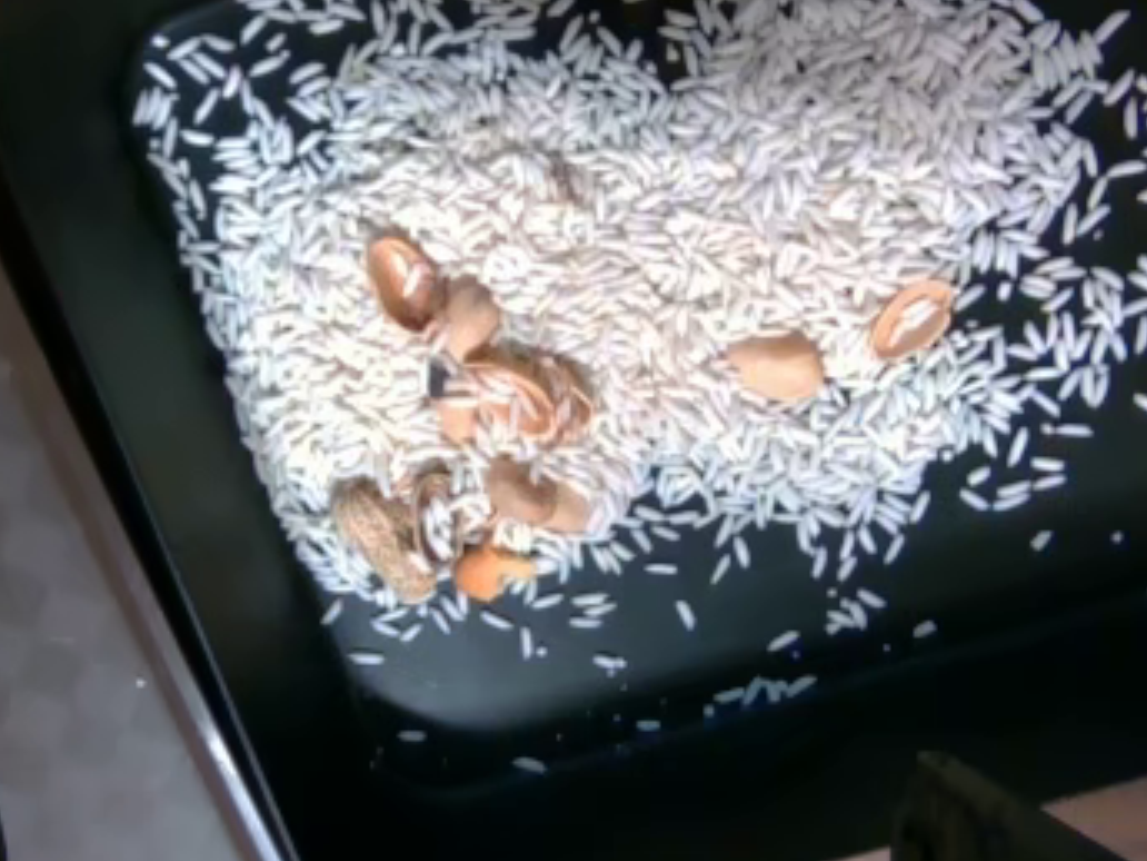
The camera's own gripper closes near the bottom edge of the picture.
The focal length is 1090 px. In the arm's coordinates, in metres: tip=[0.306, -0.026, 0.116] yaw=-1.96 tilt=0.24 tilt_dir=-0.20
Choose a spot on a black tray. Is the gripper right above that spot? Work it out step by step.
Black tray: at (1115, 665)
Going straight down, the gripper lands at: (458, 520)
Gap right in the picture ≈ 0.128 m
Gap up in the picture ≈ -0.025 m
Picture right, in the arm's axes = (cos(yaw), sin(yaw)) = (cos(-1.96), sin(-1.96)) = (-0.379, -0.925)
Picture up, in the arm's axes = (-sin(yaw), cos(yaw)) = (0.925, -0.379)
Move = gap right × picture right + gap up × picture up = 0.128 × (-0.379, -0.925) + (-0.025) × (0.925, -0.379) = (-0.072, -0.109) m
Target = tip + move = (0.306, -0.026) + (-0.072, -0.109) = (0.234, -0.135) m
Distance to move = √((-0.072)² + (-0.109)²) = 0.131 m
Lined up (within 0.02 m)? 0.131 ≥ 0.02, so no
